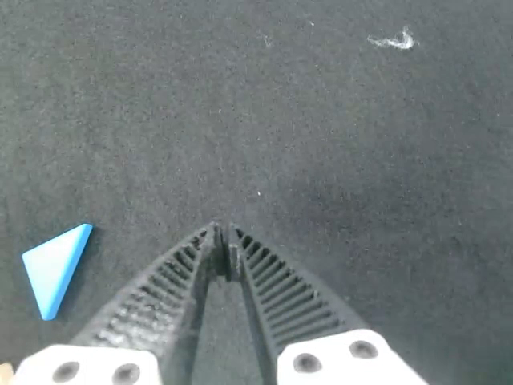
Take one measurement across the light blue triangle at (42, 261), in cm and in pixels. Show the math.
Actual span ≈ 2.6 cm
Edge pixels: (23, 253), (72, 274)
Span in the image = sqrt((72 - 23)^2 + (274 - 253)^2) = 53 px
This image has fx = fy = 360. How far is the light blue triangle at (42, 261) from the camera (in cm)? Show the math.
Distance from the camera = focal length * actual span / span in the image = 360 * 2.6 / 53 = 17.7 cm
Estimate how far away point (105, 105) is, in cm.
19.8
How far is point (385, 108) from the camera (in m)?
0.19
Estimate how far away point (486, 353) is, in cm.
16.1
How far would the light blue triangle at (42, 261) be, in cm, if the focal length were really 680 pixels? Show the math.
Distance from the camera = focal length * actual span / span in the image = 680 * 2.6 / 53 = 33.4 cm
